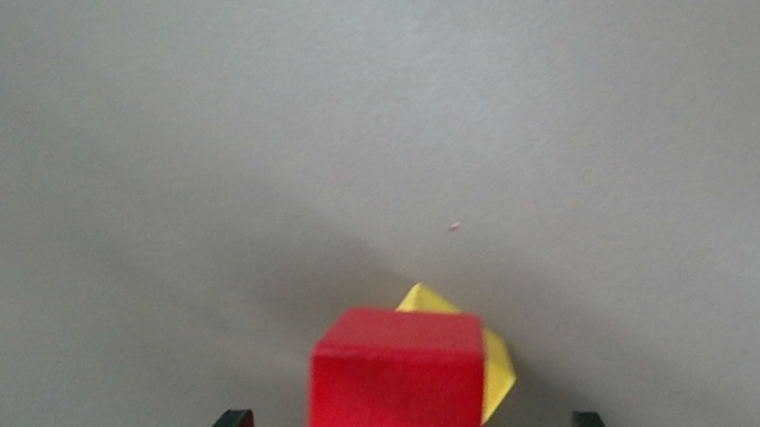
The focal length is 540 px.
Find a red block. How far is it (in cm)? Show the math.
Pixel: (395, 398)
Edges: (309, 412), (481, 418)
Span in pixels = sqrt((481 - 309)^2 + (418 - 412)^2) = 172 px
True span ≈ 4.7 cm
Distance = focal length * true span / span in pixels = 540 * 4.7 / 172 = 14.8 cm
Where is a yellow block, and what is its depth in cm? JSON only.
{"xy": [420, 298], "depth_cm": 23.1}
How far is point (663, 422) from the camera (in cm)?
25.0
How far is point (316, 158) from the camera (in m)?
0.240
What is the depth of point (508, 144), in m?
0.239
